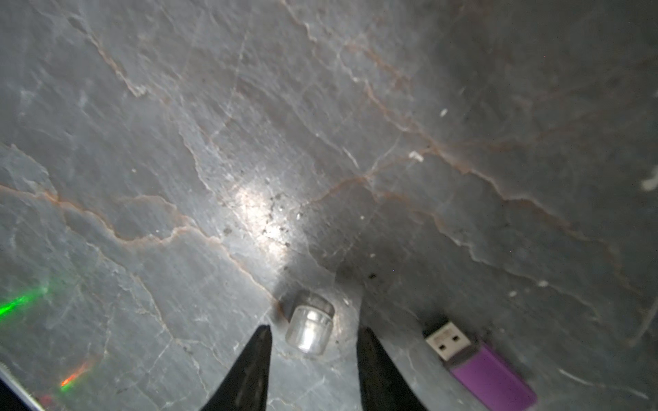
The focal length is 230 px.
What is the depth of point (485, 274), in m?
0.08
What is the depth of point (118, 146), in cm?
9.1
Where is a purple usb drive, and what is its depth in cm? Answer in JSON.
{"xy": [471, 361], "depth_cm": 8.5}
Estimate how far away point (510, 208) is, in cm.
7.7
